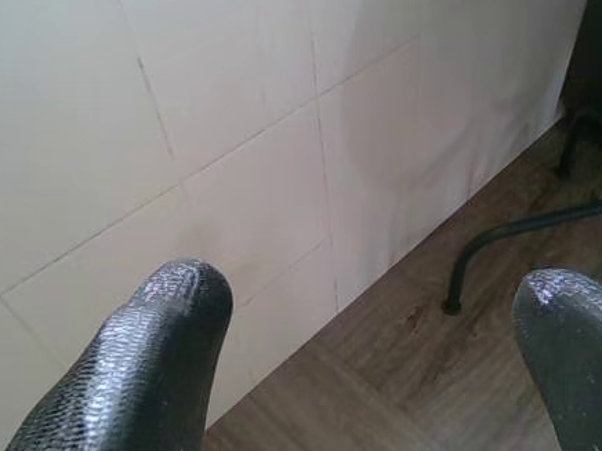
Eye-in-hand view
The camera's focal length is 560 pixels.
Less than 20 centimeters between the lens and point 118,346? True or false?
True

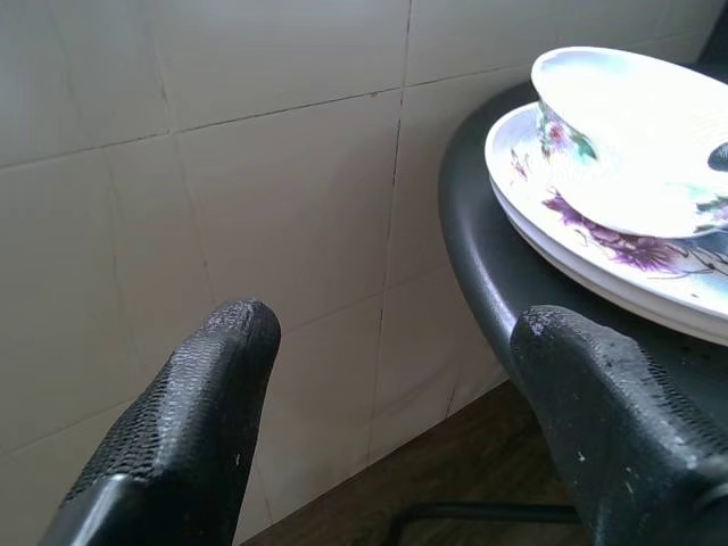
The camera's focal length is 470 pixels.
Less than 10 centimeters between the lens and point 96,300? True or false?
False

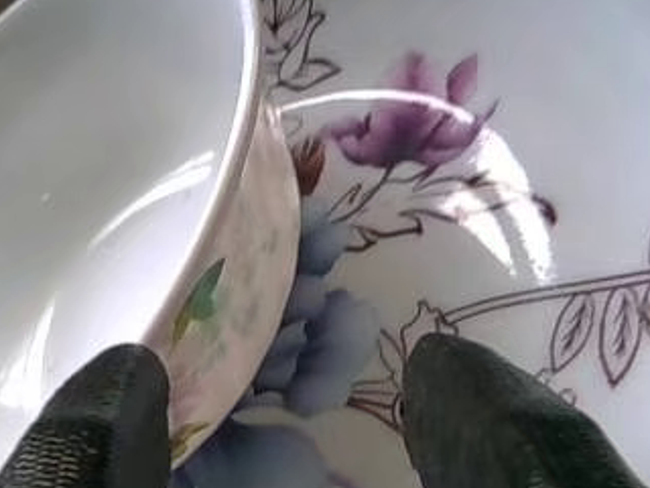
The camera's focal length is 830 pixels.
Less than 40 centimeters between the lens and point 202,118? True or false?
True

